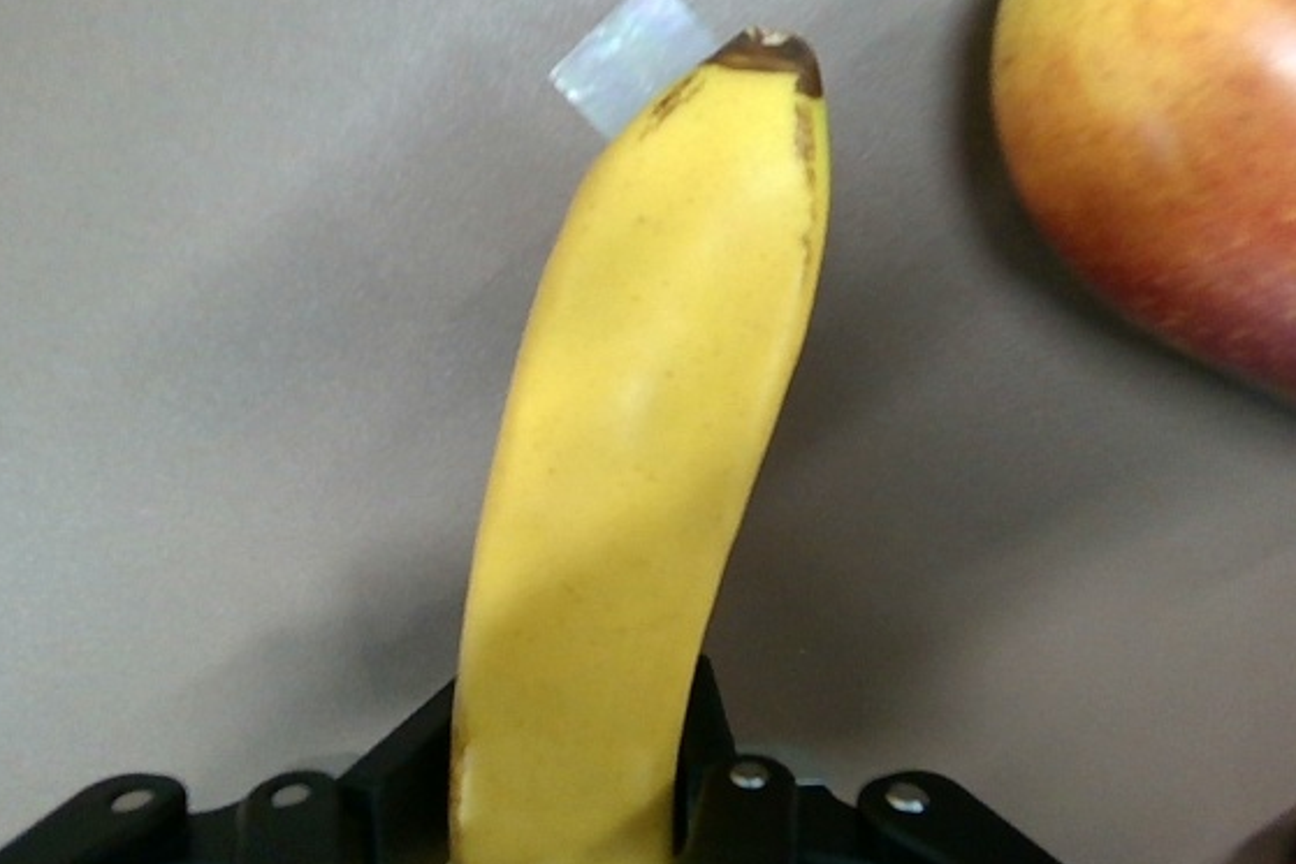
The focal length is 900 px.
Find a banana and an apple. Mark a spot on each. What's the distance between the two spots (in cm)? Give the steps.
Banana: at (664, 334), depth ≈ 10.7 cm
Apple: at (1183, 42), depth ≈ 10.6 cm
Offset in the image plane ≈ 7.1 cm
Depth offset = 10.7 - 10.6 = 0.1 cm
Total distance = √(offset in the image plane² + depth offset²) = √(7.1² + 0.1²) = 7.1 cm
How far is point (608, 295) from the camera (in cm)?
10.9
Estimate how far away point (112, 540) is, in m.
0.163
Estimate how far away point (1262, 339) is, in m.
0.119
